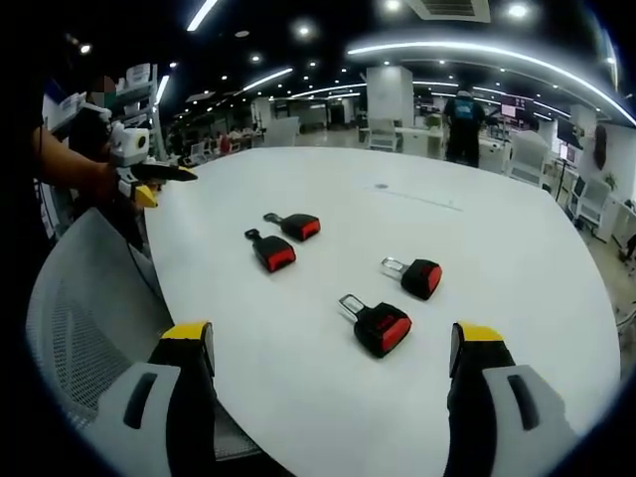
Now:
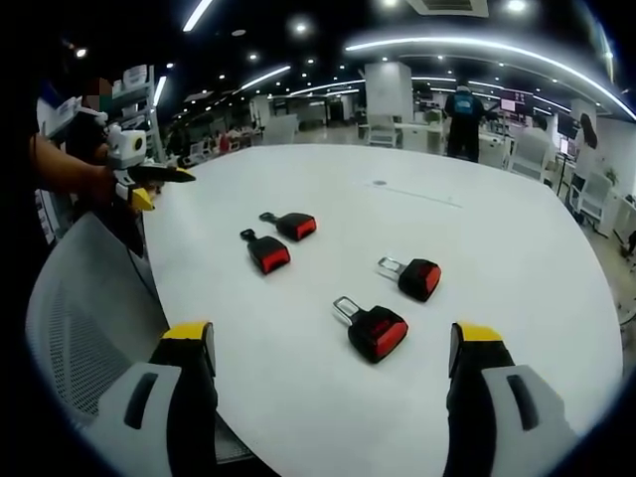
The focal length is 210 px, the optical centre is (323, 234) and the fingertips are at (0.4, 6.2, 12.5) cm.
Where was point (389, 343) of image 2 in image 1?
[393, 338]
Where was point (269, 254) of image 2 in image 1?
[275, 253]
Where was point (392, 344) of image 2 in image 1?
[396, 339]
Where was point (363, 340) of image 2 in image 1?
[369, 335]
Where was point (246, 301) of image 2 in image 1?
[252, 299]
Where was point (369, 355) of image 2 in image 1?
[374, 349]
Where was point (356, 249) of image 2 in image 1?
[359, 250]
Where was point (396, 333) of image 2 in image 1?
[400, 328]
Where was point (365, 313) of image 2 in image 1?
[370, 310]
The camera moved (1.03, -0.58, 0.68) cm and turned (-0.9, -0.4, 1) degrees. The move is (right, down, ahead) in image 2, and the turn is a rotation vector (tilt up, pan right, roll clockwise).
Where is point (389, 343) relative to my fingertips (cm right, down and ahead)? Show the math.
Match in image 1: (393, 338)
Lens distortion: large, but it has little effect on this depth
With the camera's turn undone = (393, 338) rotated by (0.9, 0.4, -1) degrees = (396, 333)
Disparity in y = 333 - 343 = -10 px
Pixels from centre = 333 - 234 = 99 px
Depth = (focal length * move down - pixels from centre * move ahead) / disparity = (210 * (-0.58) - 99 * 0.68) / (-10) = (-121.8 - 67.32) / (-10) = -189.12 / (-10) = 18.9 cm
Right of the camera ≈ 6.8 cm
Down from the camera ≈ 11.2 cm
From the fingertips = (right, down, depth) - fingertips = (6.8, 11.2, 18.9) - (0.4, 6.2, 12.5) = (6.4, 5.0, 6.4) cm
Would closing now pinch that exact spot? no
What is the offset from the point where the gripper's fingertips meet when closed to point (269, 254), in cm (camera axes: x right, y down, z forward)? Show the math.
Match in image 1: (275, 253)
Lens distortion: small
With the camera's turn undone = (275, 253) rotated by (0.9, 0.4, -1) degrees = (277, 250)
Disparity in x = 277 - 269 = 8 px, too small to triangulate
Depth ≈ 31.8 cm
Right of the camera ≈ -8.4 cm
Down from the camera ≈ 3.1 cm
From the fingertips = (right, down, depth) - fingertips = (-8.4, 3.1, 31.8) - (0.4, 6.2, 12.5) = (-8.8, -3.1, 19.3) cm
Would closing now pinch that exact spot? no
